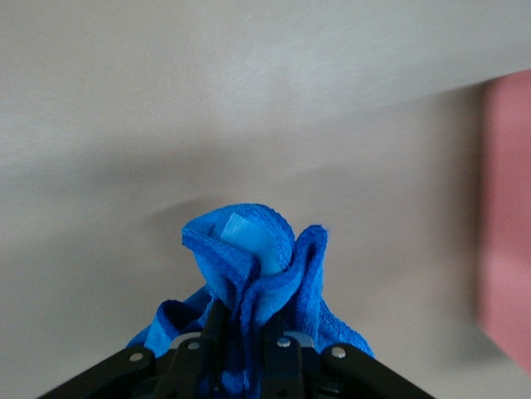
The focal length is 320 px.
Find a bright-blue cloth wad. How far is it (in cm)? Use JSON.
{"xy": [249, 258], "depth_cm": 12.9}
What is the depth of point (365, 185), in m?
0.226
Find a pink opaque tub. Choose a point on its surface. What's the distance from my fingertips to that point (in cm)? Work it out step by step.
Where the fingertips would meet: at (246, 317), depth ≈ 16.4 cm
Pink opaque tub: at (506, 216), depth ≈ 22.9 cm
Ahead = object depth - fingertip depth = 22.9 - 16.4 = 6.5 cm
Right of the fingertips ≈ 18.3 cm
Down from the fingertips ≈ -4.8 cm
Total distance = sqrt(ahead^2 + right^2 + down^2) = sqrt(6.5^2 + 18.3^2 + (-4.8)^2) = 20.0 cm
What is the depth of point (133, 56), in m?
0.188
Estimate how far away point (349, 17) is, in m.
0.196
